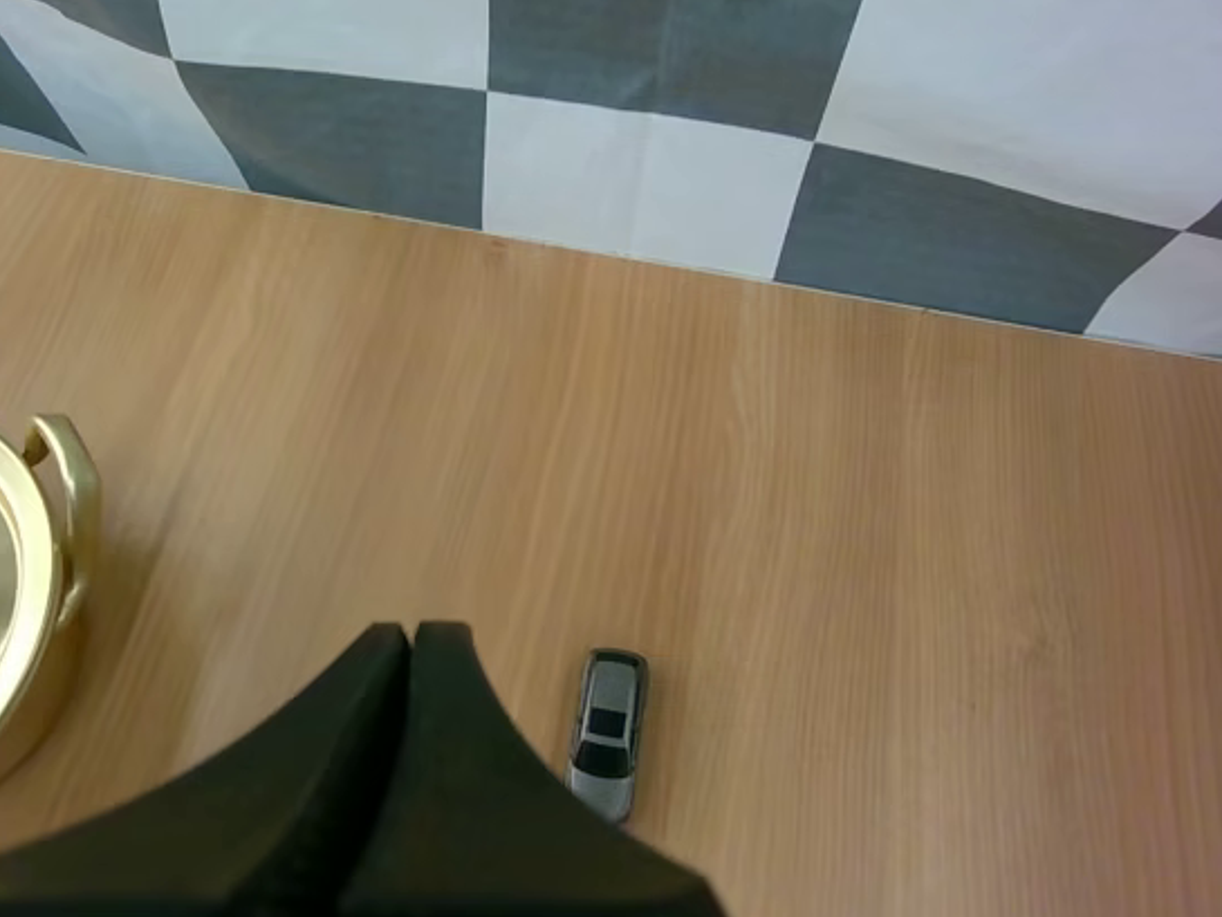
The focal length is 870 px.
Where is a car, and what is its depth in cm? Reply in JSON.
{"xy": [602, 774], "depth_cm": 33.0}
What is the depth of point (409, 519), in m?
0.395
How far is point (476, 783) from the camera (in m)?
0.073
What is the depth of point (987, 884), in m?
0.325
